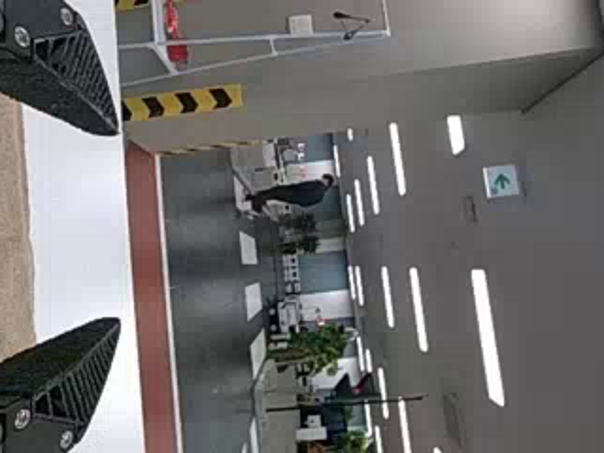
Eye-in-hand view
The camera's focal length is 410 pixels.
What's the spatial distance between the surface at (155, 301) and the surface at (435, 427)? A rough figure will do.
5.2 meters

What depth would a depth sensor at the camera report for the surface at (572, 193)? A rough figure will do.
2.6 meters

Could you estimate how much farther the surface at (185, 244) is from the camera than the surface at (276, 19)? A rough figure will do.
1.7 meters

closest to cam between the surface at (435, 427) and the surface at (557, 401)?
the surface at (557, 401)

